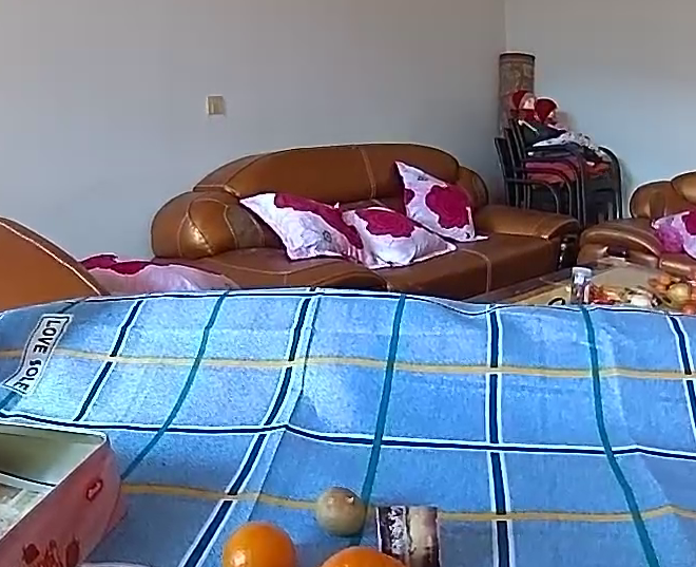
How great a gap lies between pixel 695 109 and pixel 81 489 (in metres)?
4.31

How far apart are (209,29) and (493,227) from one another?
177.4cm

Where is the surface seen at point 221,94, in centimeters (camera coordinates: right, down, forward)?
(-56.2, -89.5, 289.6)

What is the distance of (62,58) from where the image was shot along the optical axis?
231.5 cm

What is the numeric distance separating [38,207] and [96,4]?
89.0 cm

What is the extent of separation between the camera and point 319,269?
7.537 feet

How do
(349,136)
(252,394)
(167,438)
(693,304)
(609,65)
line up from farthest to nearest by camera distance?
(609,65)
(349,136)
(693,304)
(252,394)
(167,438)

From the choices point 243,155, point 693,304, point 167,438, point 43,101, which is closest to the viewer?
point 167,438

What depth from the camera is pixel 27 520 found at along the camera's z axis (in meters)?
0.26

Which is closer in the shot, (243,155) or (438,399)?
(438,399)

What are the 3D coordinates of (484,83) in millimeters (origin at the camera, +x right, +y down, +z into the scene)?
(958, -1428, 4361)

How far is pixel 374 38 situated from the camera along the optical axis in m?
3.56

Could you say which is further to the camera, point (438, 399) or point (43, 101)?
point (43, 101)

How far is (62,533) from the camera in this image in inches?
11.15

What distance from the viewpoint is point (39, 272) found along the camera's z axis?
1.23 m

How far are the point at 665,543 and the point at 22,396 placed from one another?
48.9 centimetres

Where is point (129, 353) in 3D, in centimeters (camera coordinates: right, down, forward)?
(-18.4, 5.5, 52.4)

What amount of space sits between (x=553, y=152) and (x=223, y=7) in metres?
2.17

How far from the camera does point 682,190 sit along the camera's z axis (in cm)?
348.7

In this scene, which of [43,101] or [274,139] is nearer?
[43,101]

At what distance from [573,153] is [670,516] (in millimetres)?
3841

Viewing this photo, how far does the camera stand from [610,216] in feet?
13.14

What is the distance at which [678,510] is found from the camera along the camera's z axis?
319 millimetres
